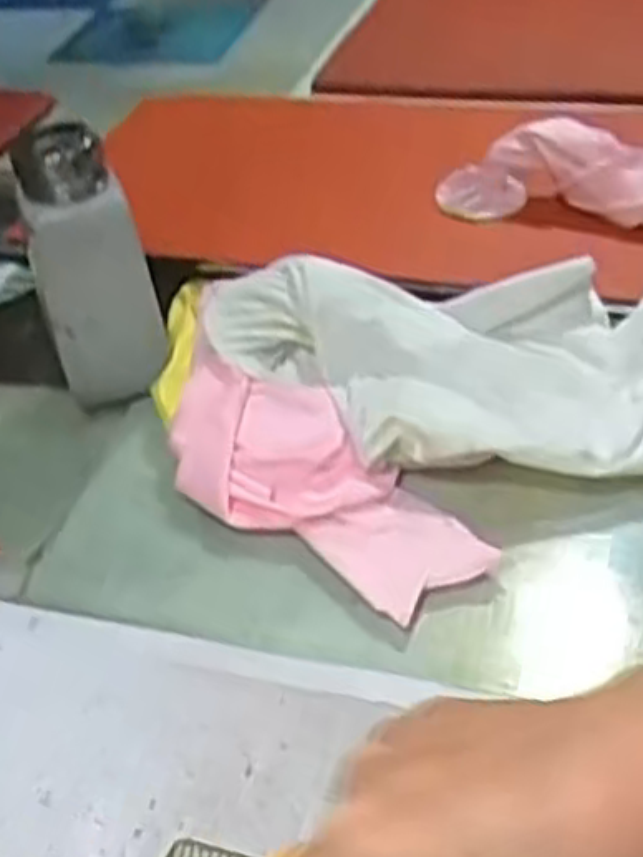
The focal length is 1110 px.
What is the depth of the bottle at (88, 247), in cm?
53.0
